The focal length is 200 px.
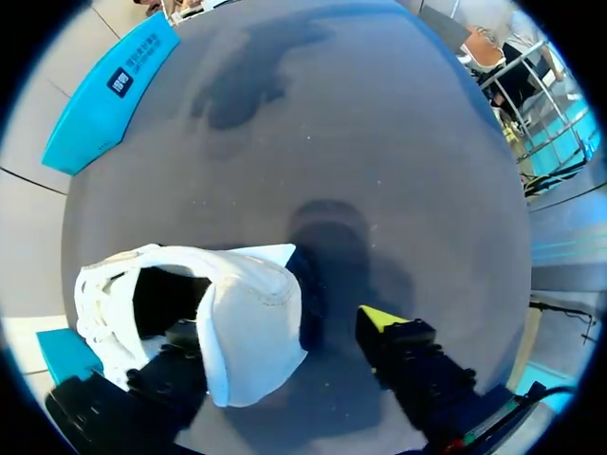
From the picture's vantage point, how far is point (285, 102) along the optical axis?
190 millimetres

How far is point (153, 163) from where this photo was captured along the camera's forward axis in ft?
0.653

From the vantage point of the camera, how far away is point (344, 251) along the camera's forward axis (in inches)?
6.44

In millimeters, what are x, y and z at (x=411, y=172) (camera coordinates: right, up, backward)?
(105, 57, -167)

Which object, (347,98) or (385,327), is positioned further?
(347,98)

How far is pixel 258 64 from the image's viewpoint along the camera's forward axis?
20.7 centimetres

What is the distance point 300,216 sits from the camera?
0.561 ft

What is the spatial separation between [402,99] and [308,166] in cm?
15.2

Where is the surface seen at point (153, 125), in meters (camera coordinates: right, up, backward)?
(-0.229, 0.164, -0.212)

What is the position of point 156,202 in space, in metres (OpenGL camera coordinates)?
(-0.170, 0.035, -0.189)

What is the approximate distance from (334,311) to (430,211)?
12.6 cm

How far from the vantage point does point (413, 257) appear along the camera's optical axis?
15.7 centimetres

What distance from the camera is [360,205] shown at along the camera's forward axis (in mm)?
167

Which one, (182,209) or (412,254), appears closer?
(412,254)

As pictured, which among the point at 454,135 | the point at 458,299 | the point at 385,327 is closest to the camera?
the point at 385,327

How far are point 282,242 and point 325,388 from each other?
146 millimetres

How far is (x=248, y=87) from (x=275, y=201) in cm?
16.5

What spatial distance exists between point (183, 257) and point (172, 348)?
1.67 inches

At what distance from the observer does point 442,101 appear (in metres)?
0.175

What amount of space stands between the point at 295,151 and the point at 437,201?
0.482ft

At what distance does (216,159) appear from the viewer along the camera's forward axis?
187 mm

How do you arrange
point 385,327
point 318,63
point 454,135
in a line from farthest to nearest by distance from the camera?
1. point 318,63
2. point 454,135
3. point 385,327

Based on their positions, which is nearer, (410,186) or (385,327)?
(385,327)
